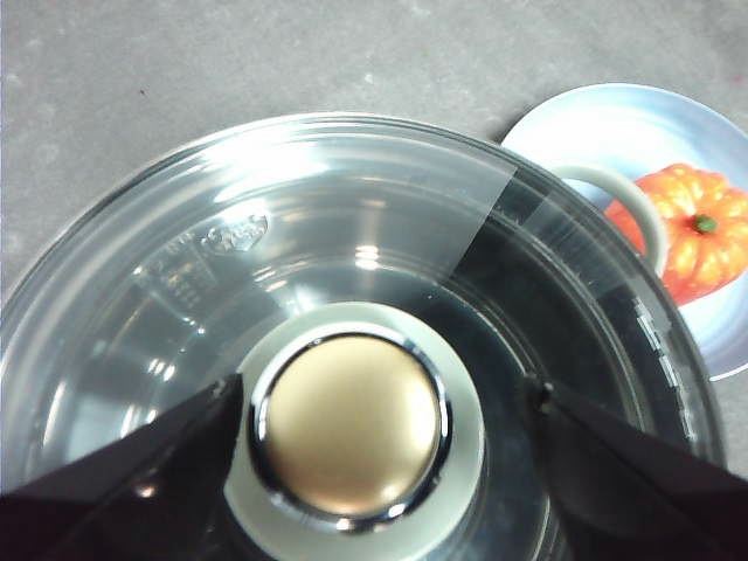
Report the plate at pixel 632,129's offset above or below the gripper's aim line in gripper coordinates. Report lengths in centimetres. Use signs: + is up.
4

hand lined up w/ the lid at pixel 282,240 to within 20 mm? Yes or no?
no

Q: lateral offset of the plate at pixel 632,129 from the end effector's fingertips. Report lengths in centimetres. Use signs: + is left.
-18

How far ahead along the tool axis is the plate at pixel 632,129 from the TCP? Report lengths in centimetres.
27

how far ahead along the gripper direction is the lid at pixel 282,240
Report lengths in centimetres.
9

